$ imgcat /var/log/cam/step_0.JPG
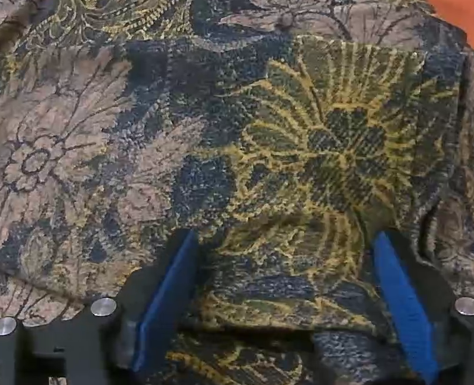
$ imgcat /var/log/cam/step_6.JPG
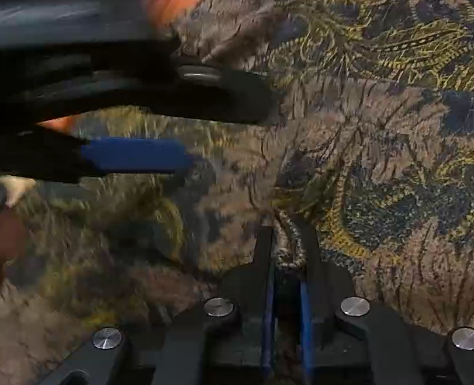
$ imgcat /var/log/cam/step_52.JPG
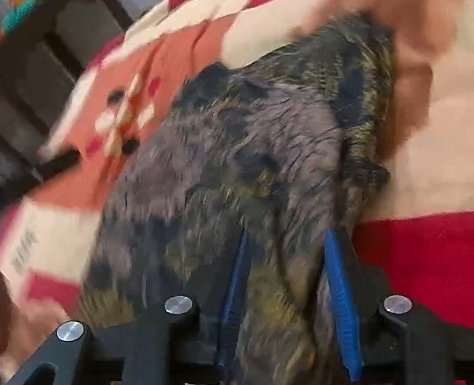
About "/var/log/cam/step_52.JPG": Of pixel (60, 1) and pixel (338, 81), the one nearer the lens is pixel (338, 81).
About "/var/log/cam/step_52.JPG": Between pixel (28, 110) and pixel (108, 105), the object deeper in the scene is pixel (28, 110).
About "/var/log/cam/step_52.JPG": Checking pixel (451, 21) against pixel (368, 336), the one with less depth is pixel (368, 336).
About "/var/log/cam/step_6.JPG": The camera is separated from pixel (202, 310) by 0.081 m.
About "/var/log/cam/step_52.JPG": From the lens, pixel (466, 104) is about 0.192 m away.
